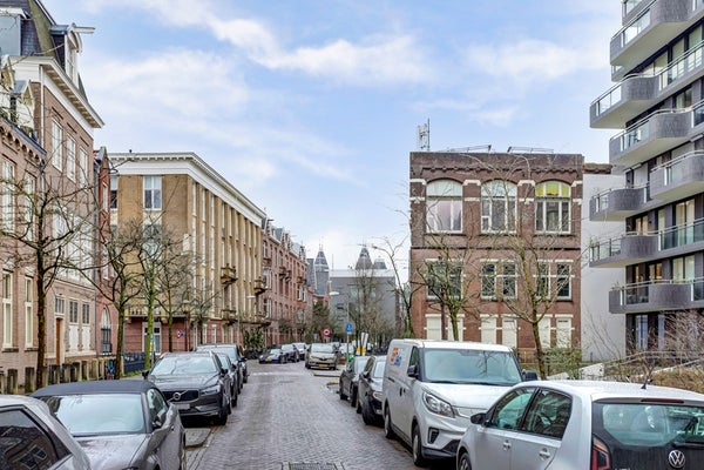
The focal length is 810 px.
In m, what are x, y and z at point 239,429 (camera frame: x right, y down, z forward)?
(-2.36, 4.09, 17.03)

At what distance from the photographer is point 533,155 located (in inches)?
1937

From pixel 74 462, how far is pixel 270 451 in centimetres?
896

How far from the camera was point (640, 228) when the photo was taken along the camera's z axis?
39500 millimetres

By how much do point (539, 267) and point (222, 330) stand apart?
2121 inches

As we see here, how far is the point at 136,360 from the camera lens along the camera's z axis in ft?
138

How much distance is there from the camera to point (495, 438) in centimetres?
788

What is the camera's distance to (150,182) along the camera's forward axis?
62.4 meters

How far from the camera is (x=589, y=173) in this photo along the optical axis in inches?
2021

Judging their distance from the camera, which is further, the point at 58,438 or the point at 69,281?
the point at 69,281

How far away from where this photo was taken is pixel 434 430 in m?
11.5

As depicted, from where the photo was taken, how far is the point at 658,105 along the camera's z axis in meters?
36.7

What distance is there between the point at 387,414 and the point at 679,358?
21.4 ft

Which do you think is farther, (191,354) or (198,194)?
(198,194)

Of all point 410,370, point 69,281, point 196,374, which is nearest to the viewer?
point 410,370

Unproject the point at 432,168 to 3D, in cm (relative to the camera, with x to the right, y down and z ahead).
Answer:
(485, -400, 4881)

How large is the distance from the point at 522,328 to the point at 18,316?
1171 inches

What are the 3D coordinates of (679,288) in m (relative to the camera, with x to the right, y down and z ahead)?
(13.65, 2.22, 33.69)

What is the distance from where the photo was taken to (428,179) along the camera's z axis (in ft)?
160

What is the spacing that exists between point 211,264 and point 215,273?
53.4 inches

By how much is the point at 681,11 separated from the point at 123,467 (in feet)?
105

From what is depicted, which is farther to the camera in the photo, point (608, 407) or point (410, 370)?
point (410, 370)

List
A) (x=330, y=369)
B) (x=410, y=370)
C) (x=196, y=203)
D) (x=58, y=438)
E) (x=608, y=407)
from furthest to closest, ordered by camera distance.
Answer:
1. (x=196, y=203)
2. (x=330, y=369)
3. (x=410, y=370)
4. (x=608, y=407)
5. (x=58, y=438)
